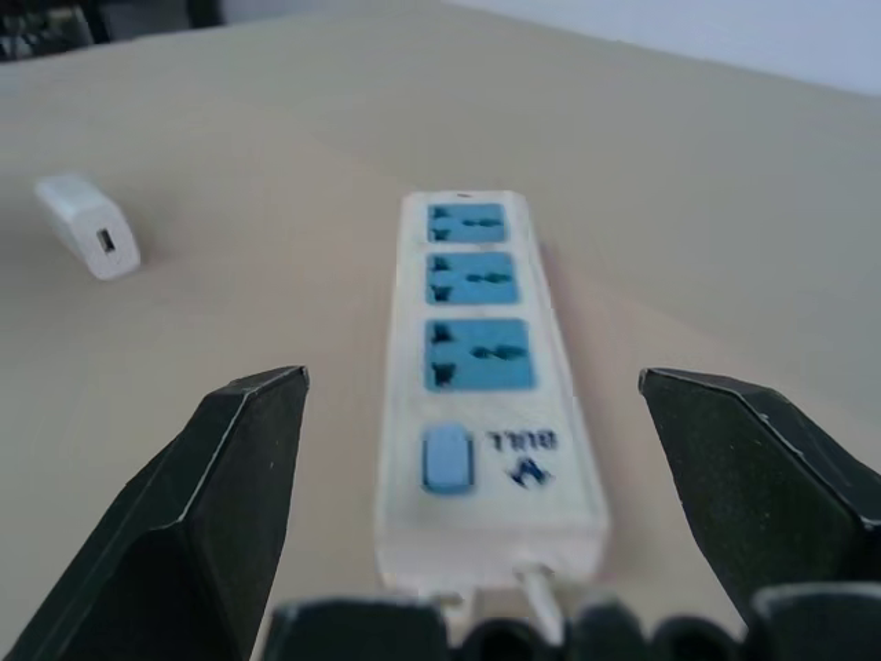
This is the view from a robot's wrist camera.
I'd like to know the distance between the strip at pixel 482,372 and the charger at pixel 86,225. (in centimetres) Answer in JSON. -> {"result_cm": 19.7}
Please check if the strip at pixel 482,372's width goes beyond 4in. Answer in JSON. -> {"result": false}
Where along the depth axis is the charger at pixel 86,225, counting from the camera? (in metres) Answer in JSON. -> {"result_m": 0.244}
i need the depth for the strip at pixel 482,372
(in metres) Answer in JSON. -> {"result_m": 0.172}
